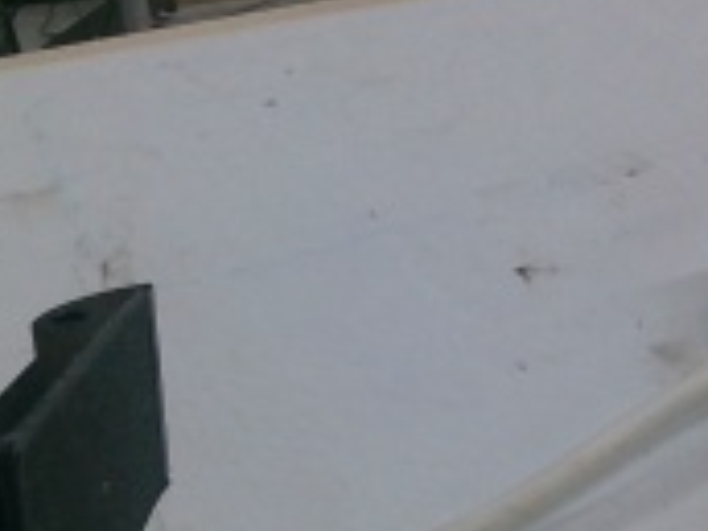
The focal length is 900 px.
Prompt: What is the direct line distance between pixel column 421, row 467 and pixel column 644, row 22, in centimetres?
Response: 31.3 centimetres.

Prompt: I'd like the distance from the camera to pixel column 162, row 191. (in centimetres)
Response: 32.1 centimetres.

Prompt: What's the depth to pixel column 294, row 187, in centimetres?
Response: 31.9 centimetres.

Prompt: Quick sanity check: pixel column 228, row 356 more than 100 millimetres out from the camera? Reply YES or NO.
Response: YES.

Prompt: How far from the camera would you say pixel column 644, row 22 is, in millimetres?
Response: 440 millimetres.

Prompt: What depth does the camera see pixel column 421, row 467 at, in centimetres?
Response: 20.5 centimetres.

